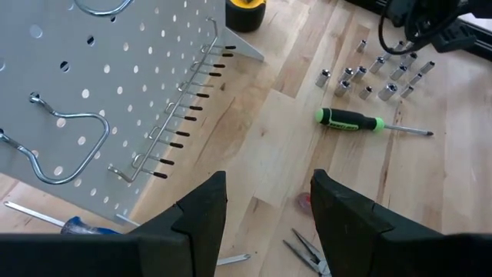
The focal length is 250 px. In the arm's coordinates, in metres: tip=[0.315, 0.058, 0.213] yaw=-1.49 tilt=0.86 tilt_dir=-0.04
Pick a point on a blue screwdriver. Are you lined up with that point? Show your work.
Blue screwdriver: pixel (74, 227)
Where the gripper would land if lowered straight down: (232, 245)
Gap right in the picture ≈ -0.180 m
Gap up in the picture ≈ 0.014 m
Picture right, in the arm's axes = (cos(yaw), sin(yaw)) = (cos(-1.49), sin(-1.49)) = (0.081, -0.997)
Picture up, in the arm's axes = (-sin(yaw), cos(yaw)) = (0.997, 0.081)
Move = gap right × picture right + gap up × picture up = -0.180 × (0.081, -0.997) + 0.014 × (0.997, 0.081) = (-0.001, 0.181) m
Goal = tip + move = (0.315, 0.058) + (-0.001, 0.181) = (0.314, 0.239) m
Distance to move = √((-0.001)² + 0.181²) = 0.181 m
Lined up (within 0.02 m)? 0.181 ≥ 0.02, so no
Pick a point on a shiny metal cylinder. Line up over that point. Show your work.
Shiny metal cylinder: pixel (390, 89)
Where the gripper would land if lowered straight down: (232, 245)
Gap right in the picture ≈ 0.263 m
Gap up in the picture ≈ 0.247 m
Picture right, in the arm's axes = (cos(yaw), sin(yaw)) = (cos(-1.49), sin(-1.49)) = (0.081, -0.997)
Picture up, in the arm's axes = (-sin(yaw), cos(yaw)) = (0.997, 0.081)
Move = gap right × picture right + gap up × picture up = 0.263 × (0.081, -0.997) + 0.247 × (0.997, 0.081) = (0.268, -0.242) m
Goal = tip + move = (0.315, 0.058) + (0.268, -0.242) = (0.583, -0.184) m
Distance to move = √(0.268² + (-0.242)²) = 0.361 m
Lined up before the move (within 0.02 m)? 0.361 ≥ 0.02, so no
